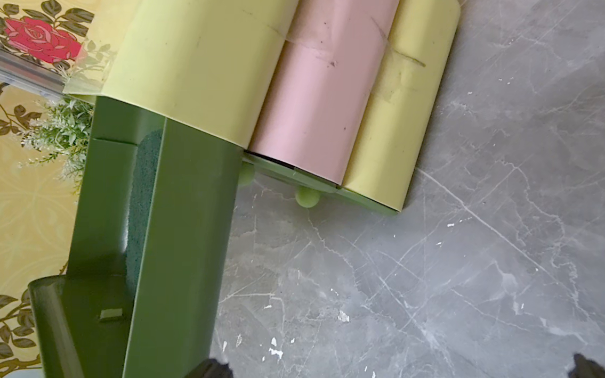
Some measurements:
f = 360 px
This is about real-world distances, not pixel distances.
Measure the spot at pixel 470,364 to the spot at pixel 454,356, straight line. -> That's roughly 13 millimetres.
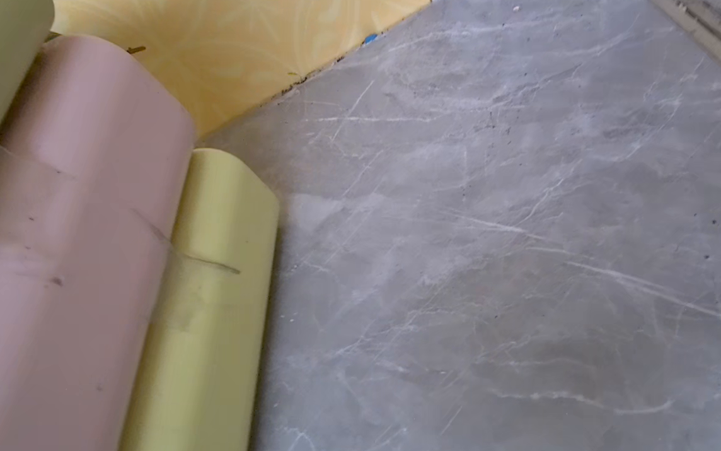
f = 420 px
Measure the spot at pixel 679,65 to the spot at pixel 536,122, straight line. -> That's roughly 93 millimetres.
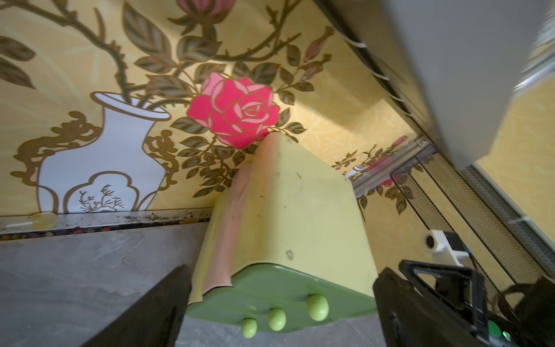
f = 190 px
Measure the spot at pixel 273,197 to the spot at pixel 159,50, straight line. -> That's roughly 171 millimetres.
